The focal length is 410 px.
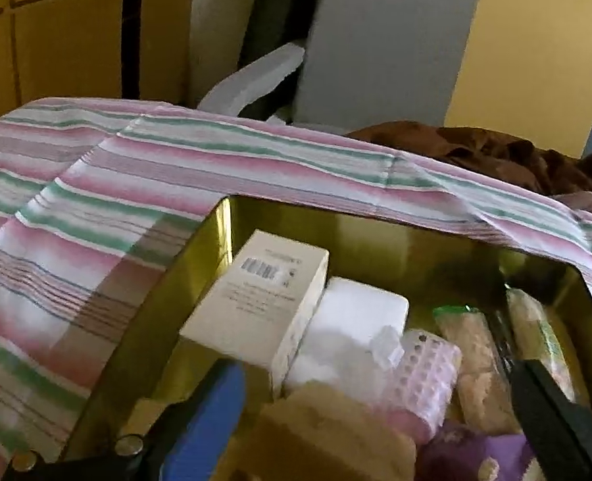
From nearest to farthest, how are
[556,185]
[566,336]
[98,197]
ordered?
1. [566,336]
2. [98,197]
3. [556,185]

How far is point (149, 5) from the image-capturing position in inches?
39.01

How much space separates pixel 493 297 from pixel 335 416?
17.6cm

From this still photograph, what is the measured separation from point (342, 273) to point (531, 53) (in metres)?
0.852

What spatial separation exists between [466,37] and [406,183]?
0.649m

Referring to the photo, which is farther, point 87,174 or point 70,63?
point 70,63

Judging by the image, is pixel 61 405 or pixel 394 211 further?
pixel 394 211

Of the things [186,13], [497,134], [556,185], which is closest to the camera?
[497,134]

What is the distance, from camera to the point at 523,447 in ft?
0.539

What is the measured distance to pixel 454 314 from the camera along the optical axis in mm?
256

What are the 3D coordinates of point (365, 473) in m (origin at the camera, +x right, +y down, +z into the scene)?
(0.023, 0.089, 0.135)

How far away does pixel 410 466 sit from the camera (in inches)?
5.68

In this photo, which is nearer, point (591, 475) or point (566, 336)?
point (591, 475)

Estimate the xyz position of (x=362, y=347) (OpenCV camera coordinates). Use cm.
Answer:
(3.8, 6.2, 22.8)

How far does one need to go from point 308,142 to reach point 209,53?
3.448ft

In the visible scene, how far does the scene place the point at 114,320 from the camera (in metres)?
0.259

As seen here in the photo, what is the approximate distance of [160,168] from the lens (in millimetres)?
412

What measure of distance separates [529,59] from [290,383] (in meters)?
0.955

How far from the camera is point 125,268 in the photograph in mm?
297

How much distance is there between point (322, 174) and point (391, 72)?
2.045 ft

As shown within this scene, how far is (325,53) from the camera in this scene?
3.053ft

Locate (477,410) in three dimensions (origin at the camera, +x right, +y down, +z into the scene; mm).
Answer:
(100, 99, 200)

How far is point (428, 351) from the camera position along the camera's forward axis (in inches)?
8.48
